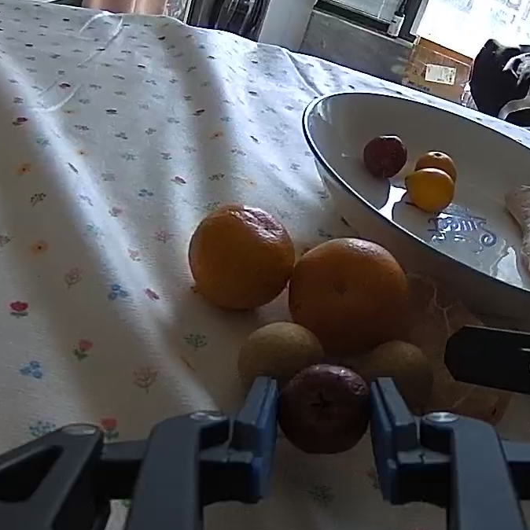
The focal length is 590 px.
Query: In a horizontally flipped copy of this photo, is the small orange fruit at x=238, y=248 to the left or right of the dark round fruit at x=322, y=417?
Result: right
Query: With equal real widths, which would appear wider in the image: the dark round fruit at x=322, y=417 or the small orange fruit at x=238, y=248?
Result: the dark round fruit
Query: If someone wrongly assumed the small orange fruit at x=238, y=248 and the dark round fruit at x=322, y=417 were equally far from the camera, would they underestimate or overestimate how big the small orange fruit at x=238, y=248 is compared with the dark round fruit at x=322, y=417?
Result: underestimate
Query: Seen from the camera, does reaching the small orange fruit at x=238, y=248 from its left put the hand between the dark round fruit at x=322, y=417 and the small orange fruit at x=238, y=248?
Result: no
Query: Suppose you trimmed away the right half of the picture. Would most of the plate at x=505, y=286 remain?
Result: no
